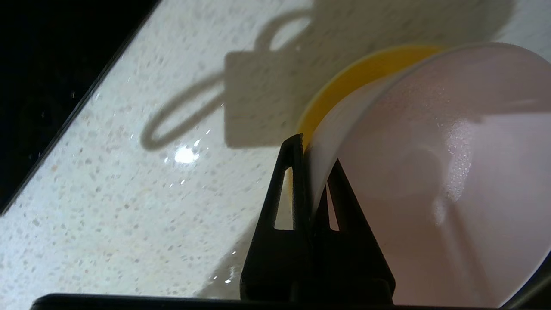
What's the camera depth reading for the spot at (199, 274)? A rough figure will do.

0.21 m.

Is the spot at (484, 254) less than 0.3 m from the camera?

Yes.

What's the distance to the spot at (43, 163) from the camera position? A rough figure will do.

0.17 m.

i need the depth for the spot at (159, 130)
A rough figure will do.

0.17 m.

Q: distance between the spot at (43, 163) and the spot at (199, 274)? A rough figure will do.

0.13 m.

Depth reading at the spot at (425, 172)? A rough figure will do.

0.16 m.

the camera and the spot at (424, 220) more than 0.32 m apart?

No.

